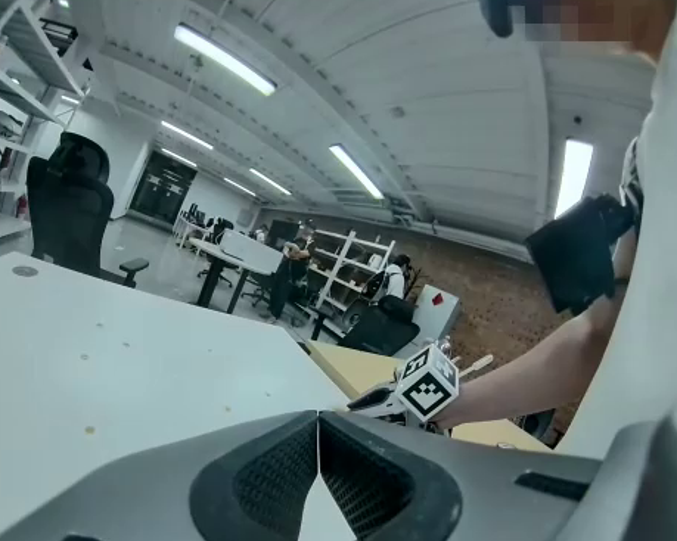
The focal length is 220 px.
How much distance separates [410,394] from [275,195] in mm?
5942

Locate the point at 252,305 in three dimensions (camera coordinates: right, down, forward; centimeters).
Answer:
(-140.8, 56.6, 346.4)

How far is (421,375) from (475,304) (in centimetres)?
348.5

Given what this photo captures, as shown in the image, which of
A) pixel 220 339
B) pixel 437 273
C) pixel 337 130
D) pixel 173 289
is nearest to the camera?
pixel 220 339

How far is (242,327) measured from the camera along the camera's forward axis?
1.826ft

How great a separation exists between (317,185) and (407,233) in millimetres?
2165

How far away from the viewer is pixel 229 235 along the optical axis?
218.0 cm

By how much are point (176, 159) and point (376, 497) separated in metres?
7.038

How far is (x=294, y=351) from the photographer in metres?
0.571

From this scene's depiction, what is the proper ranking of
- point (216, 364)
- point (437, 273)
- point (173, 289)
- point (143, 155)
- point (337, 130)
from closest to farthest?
1. point (216, 364)
2. point (173, 289)
3. point (337, 130)
4. point (437, 273)
5. point (143, 155)

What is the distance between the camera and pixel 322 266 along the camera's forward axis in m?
4.789

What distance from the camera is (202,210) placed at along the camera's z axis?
16.732 ft

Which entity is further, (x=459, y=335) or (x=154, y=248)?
(x=154, y=248)

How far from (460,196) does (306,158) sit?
2778mm

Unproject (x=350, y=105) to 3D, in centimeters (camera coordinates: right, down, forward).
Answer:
(17.4, -193.1, 237.2)

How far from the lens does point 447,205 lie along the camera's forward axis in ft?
11.249

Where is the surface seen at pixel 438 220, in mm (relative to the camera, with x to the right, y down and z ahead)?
(1833, -942, 3999)

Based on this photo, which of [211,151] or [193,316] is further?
[211,151]

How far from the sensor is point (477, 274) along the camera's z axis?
3.285 m

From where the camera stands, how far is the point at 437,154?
251.2 cm

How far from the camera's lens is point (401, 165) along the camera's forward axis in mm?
3114

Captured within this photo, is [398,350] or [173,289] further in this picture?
[173,289]

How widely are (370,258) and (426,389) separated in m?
3.870
